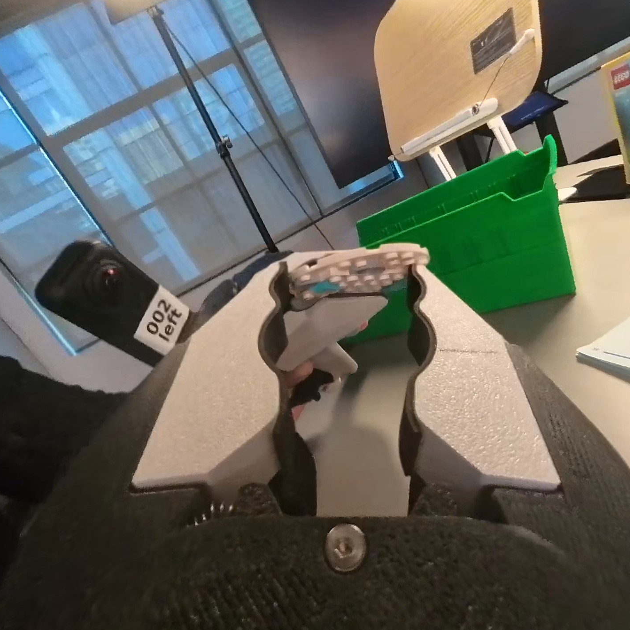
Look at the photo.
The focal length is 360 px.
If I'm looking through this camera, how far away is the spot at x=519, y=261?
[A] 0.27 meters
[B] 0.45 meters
A
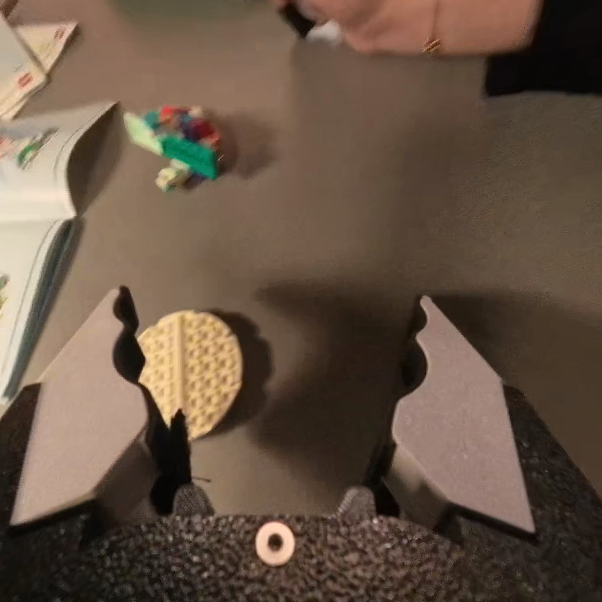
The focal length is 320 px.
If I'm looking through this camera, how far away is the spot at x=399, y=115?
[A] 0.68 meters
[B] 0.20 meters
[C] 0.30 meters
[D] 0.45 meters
B
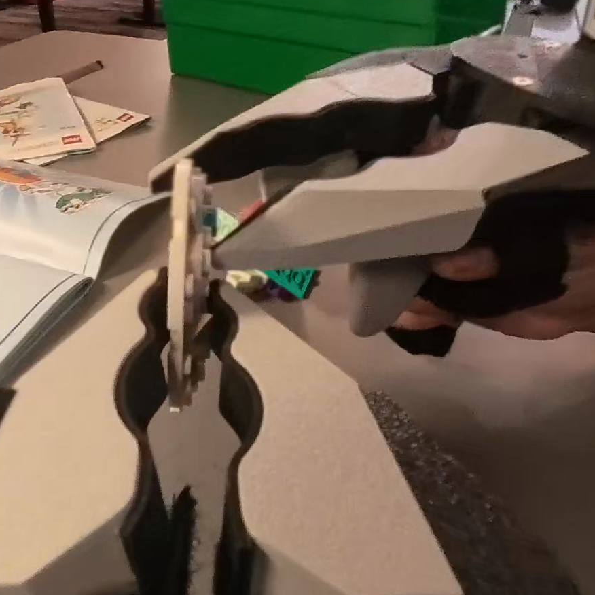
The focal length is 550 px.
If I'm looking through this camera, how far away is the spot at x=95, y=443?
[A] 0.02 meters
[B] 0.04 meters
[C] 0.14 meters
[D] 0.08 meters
D
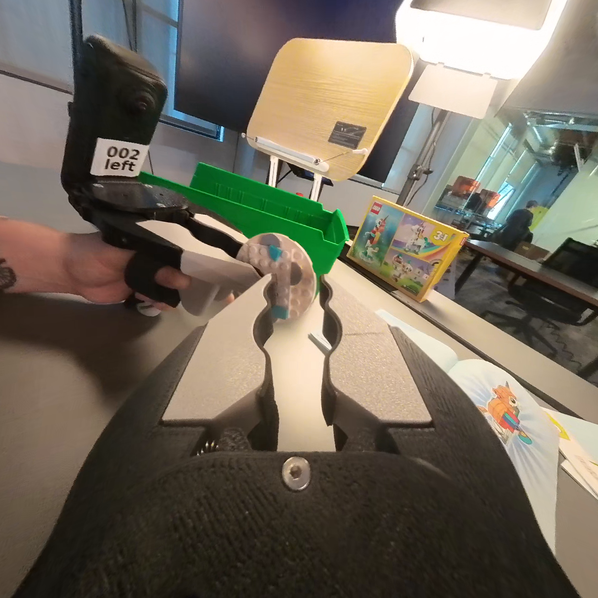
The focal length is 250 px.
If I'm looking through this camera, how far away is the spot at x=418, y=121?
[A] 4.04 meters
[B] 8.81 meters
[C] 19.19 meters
A
